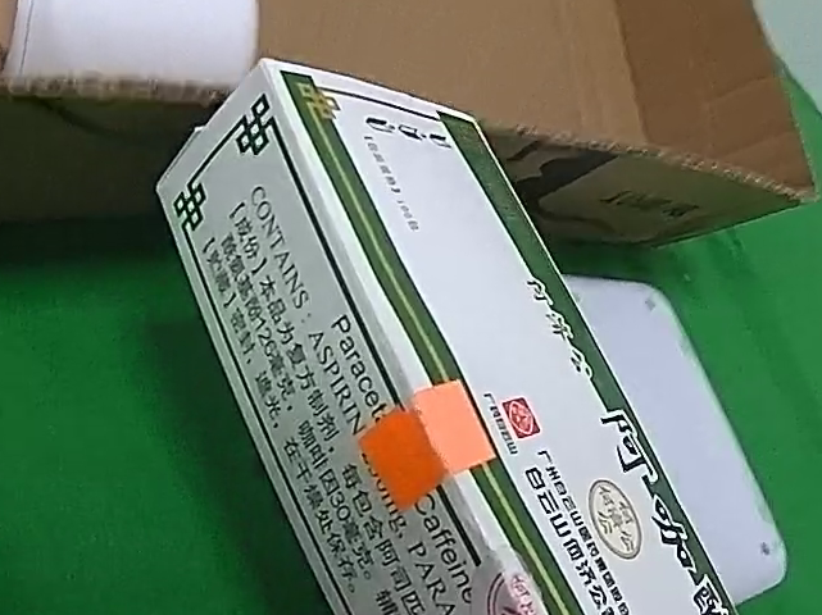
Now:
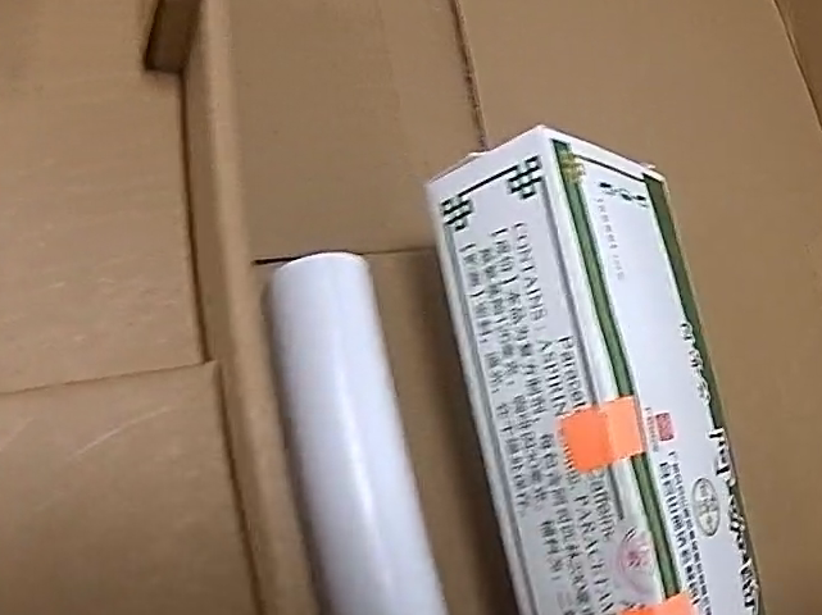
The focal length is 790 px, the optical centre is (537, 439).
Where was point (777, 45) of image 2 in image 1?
out of view
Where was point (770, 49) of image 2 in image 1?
out of view
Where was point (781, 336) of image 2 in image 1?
out of view
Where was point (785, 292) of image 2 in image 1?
out of view
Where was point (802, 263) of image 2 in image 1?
out of view
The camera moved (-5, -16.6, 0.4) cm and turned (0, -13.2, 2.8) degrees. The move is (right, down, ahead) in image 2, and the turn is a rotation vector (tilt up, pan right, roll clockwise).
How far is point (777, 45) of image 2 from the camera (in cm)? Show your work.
Same point in image 1: out of view, so can't triangulate
Depth by eye ≈ 29.6 cm
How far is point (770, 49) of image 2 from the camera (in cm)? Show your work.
Same point in image 1: out of view, so can't triangulate
Depth by eye ≈ 29.3 cm
